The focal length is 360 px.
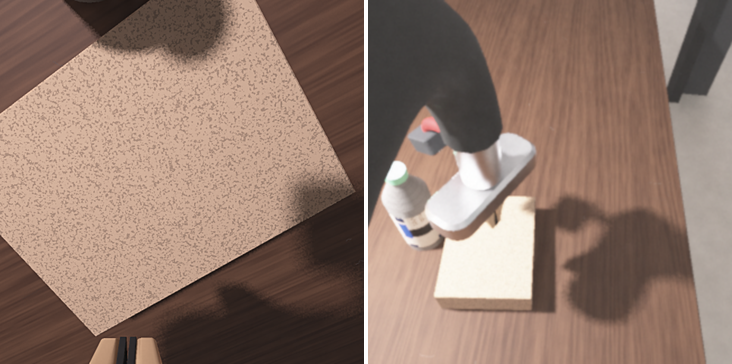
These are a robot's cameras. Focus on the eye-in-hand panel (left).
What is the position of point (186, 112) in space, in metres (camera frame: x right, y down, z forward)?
(0.002, -0.034, 0.174)

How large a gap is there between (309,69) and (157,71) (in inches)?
4.16

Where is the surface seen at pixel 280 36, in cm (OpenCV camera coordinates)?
(5.7, -8.5, 21.4)

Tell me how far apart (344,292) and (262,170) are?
0.155 metres

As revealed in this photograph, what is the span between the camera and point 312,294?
280 mm

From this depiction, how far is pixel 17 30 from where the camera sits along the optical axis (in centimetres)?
20.3

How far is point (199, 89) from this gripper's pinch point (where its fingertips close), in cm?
11.5

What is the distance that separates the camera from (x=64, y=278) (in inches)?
7.98

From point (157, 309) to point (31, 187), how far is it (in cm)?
14.8

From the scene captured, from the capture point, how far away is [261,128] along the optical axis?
179mm

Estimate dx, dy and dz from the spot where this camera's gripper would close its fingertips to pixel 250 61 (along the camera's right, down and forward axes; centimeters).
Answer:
(4.8, -10.7, 5.6)

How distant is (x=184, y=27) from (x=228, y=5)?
0.021 meters

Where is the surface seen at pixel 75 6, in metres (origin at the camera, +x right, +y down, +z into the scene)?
(-0.061, -0.100, 0.201)

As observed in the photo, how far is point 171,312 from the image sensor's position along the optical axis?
280 mm

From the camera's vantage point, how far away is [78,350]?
288 mm

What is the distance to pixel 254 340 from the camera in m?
0.293

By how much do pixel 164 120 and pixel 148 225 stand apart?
0.058 metres

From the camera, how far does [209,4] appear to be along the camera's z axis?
15.8cm

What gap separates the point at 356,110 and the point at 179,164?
127 millimetres

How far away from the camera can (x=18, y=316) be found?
273 millimetres
